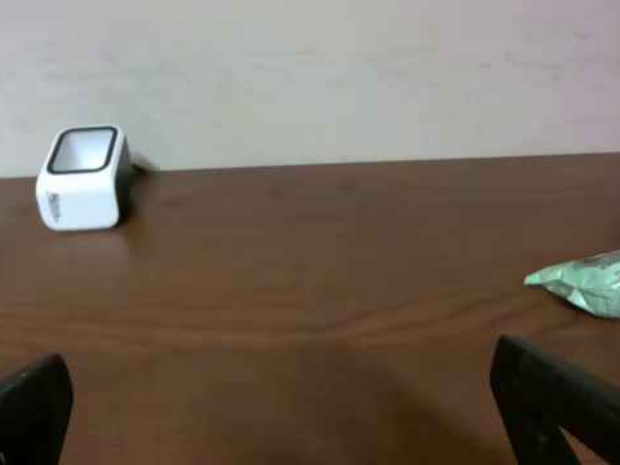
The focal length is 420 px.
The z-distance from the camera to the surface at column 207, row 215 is 49.1 cm.
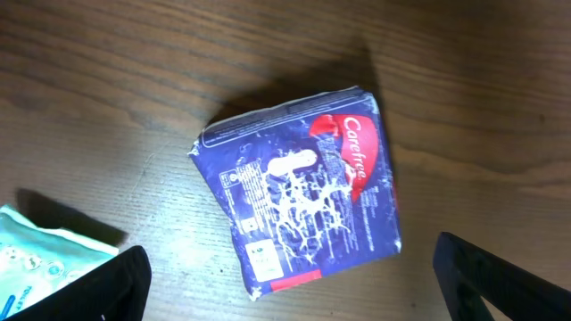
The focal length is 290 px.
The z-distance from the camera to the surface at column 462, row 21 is 22.9 cm.
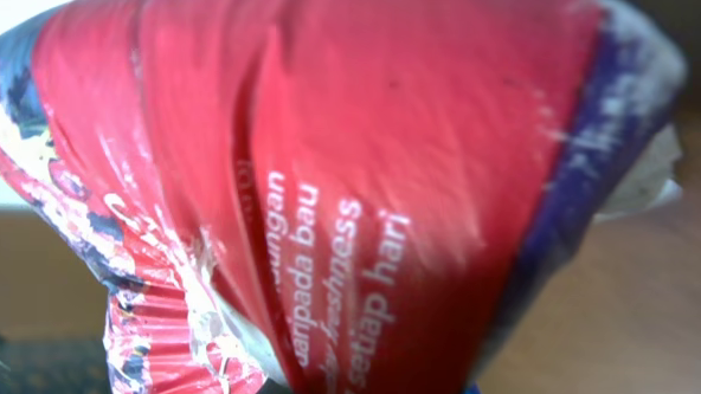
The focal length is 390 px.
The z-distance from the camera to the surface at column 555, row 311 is 20.4 cm.
